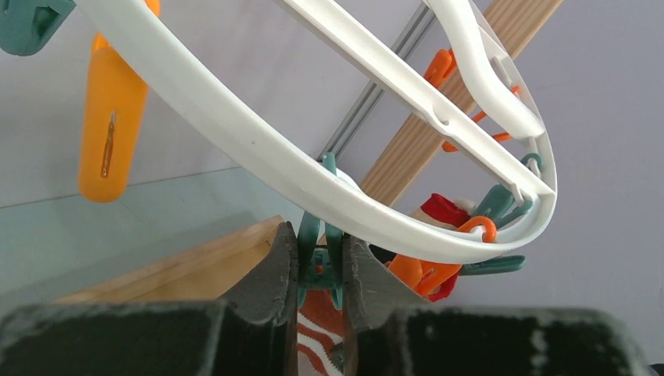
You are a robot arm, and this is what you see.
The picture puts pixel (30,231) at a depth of 47 centimeters.
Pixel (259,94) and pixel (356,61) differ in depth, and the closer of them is pixel (356,61).
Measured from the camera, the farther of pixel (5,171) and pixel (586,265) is pixel (586,265).
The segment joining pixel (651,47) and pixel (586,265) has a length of 34 centimeters.
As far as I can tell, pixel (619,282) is 60 centimeters from the camera.
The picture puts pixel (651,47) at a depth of 53 centimeters.
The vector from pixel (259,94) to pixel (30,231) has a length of 36 centimeters.
